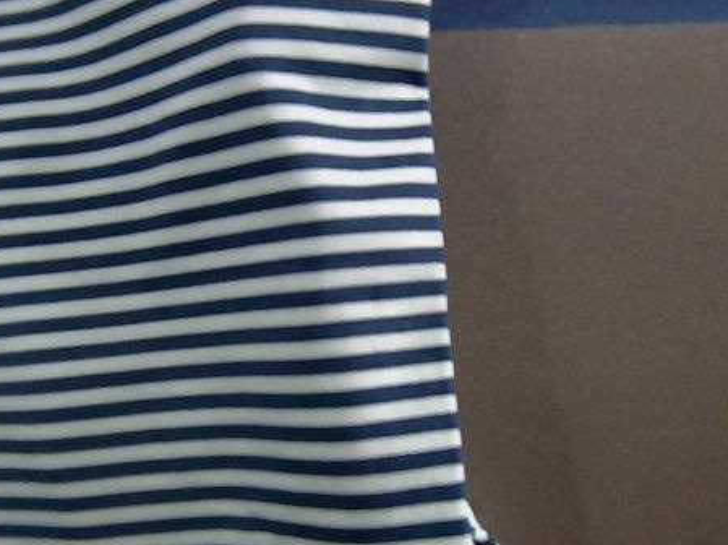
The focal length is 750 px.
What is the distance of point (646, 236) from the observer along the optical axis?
0.160 meters

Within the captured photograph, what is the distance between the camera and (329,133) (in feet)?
0.511

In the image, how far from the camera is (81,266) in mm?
167

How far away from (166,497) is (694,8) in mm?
153

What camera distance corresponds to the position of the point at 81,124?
171 mm

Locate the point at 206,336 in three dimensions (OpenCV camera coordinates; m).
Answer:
(-0.033, 0.014, 0.158)

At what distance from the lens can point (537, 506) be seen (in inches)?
6.24

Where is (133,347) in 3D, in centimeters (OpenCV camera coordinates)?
(-5.0, 1.6, 16.2)

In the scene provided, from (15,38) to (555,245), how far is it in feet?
0.443

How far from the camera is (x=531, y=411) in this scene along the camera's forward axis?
16.0 centimetres

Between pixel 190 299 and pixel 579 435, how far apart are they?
0.288 feet

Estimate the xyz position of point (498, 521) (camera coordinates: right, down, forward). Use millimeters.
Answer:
(29, 53, 159)

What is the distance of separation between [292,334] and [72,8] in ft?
0.312

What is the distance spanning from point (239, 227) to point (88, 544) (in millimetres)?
77

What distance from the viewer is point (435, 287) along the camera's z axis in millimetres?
154

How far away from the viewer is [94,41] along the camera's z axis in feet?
0.570

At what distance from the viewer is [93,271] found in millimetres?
166

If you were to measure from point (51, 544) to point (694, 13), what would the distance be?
18.1cm
